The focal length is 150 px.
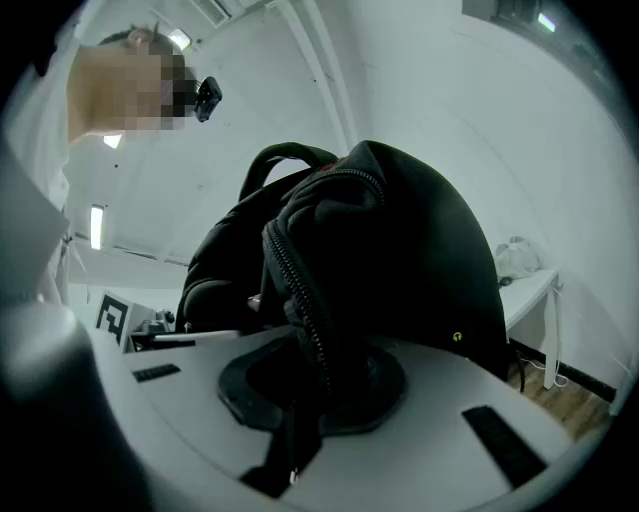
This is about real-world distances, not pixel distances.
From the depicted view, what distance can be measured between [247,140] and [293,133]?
0.669 metres

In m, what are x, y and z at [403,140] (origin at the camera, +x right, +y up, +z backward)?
(0.830, 1.116, -1.170)

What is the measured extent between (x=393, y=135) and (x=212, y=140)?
7.358 ft

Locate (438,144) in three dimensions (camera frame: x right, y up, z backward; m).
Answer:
(0.891, 0.817, -0.805)

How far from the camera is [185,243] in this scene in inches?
116.63

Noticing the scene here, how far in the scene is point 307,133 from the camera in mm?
1927

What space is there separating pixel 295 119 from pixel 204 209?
7.461ft

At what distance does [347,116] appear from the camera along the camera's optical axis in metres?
1.305

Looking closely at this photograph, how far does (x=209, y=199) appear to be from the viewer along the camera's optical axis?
2.295m

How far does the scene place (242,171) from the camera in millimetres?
2120

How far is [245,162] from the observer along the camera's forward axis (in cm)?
199.8

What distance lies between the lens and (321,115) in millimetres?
1714

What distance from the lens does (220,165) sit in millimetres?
1852

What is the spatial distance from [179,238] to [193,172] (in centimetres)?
188.7

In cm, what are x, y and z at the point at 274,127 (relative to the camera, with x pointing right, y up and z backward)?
(-62.9, 173.1, -167.1)

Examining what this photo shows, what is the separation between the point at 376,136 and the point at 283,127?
1282 mm

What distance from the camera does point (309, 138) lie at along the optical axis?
2.023 m
